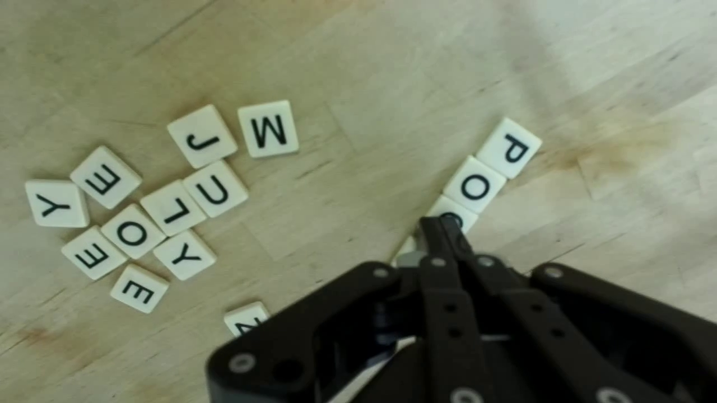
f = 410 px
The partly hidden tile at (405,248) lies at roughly 17.7 cm from the camera.
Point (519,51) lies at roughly 14.6 cm from the camera.
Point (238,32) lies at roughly 13.9 cm from the camera.
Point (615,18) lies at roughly 14.3 cm from the camera.
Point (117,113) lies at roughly 14.8 cm from the camera.
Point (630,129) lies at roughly 16.0 cm from the camera.
